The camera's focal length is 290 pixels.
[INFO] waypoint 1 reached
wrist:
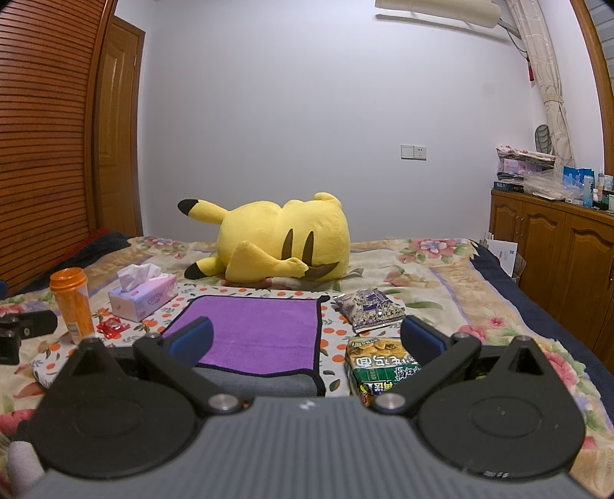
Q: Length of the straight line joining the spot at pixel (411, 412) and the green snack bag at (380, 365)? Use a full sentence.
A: The straight-line distance between the spot at pixel (411, 412) and the green snack bag at (380, 365) is 32.3 centimeters.
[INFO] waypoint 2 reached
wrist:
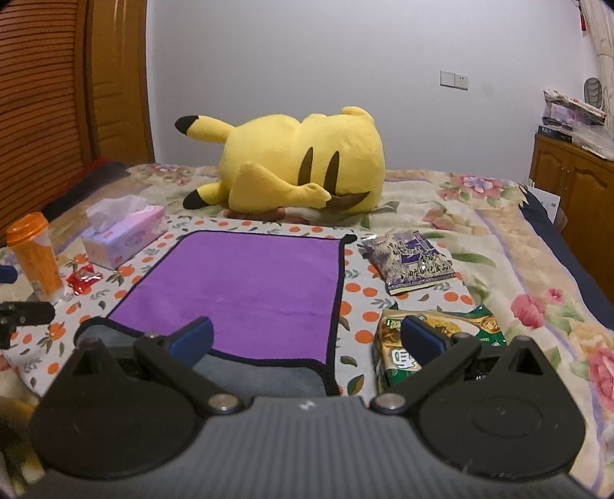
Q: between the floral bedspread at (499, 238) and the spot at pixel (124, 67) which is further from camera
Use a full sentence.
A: Between the floral bedspread at (499, 238) and the spot at pixel (124, 67), the one lying at greater depth is the spot at pixel (124, 67).
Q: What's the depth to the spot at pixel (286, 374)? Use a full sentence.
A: From the lens, the spot at pixel (286, 374) is about 23.7 centimeters away.
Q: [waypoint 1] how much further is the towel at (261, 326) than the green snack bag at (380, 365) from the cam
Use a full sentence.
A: Along the optical axis, the towel at (261, 326) lies beyond the green snack bag at (380, 365) by 17.3 centimeters.
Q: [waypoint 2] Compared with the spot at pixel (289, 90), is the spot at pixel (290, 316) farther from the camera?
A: No
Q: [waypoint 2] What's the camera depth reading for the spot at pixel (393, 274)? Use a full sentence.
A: From where the picture was taken, the spot at pixel (393, 274) is about 37.6 centimeters away.
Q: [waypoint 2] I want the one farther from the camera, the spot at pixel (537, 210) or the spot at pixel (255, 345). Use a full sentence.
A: Of the spot at pixel (537, 210) and the spot at pixel (255, 345), the more distant from the viewpoint is the spot at pixel (537, 210).
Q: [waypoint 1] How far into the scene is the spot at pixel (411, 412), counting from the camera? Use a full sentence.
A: Measured from the camera, the spot at pixel (411, 412) is 5.5 centimeters away.
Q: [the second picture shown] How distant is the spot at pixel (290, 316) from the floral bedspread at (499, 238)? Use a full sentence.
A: The 3D distance between the floral bedspread at (499, 238) and the spot at pixel (290, 316) comes to 50.6 centimeters.
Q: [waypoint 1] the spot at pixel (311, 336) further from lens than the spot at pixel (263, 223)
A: No
